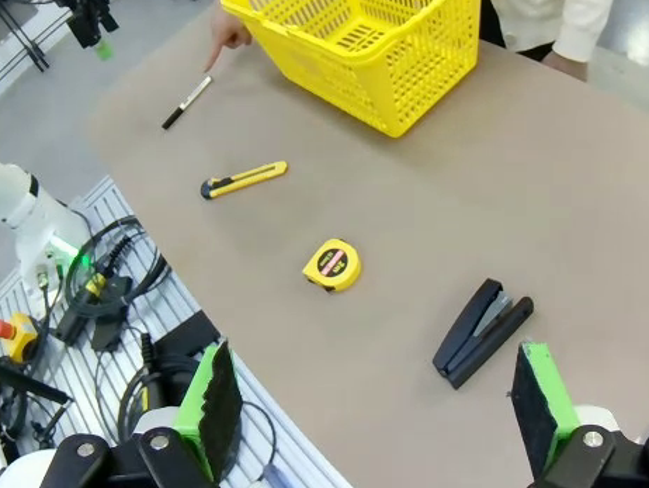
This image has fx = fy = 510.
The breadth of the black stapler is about 53 mm.
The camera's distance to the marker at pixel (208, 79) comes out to 947 mm.
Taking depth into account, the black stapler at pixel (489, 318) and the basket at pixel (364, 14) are 612 mm apart.
